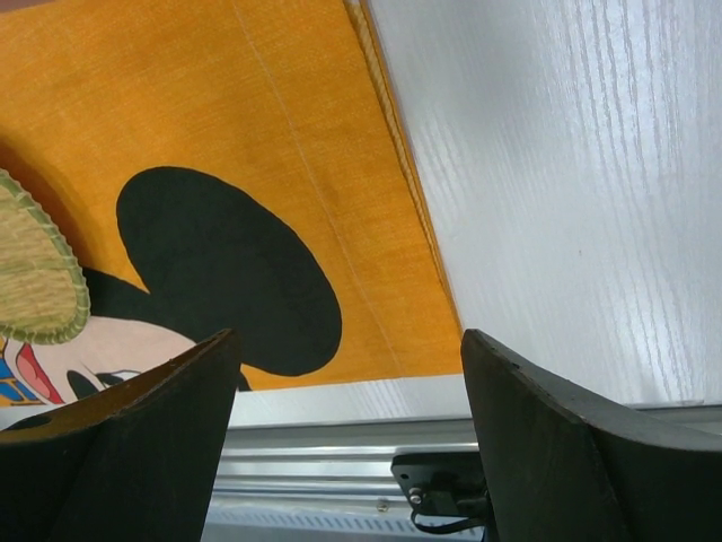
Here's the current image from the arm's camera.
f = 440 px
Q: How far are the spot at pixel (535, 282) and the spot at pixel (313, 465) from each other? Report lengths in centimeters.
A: approximately 26.3 cm
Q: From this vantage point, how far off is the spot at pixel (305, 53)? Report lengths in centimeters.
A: approximately 19.1 cm
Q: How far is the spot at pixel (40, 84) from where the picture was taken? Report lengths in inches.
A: approximately 9.2 in
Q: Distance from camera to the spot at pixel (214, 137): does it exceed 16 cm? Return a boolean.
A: true
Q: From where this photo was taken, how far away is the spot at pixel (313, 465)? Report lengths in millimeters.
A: approximately 387 mm
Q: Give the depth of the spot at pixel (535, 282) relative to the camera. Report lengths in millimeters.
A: approximately 229 mm
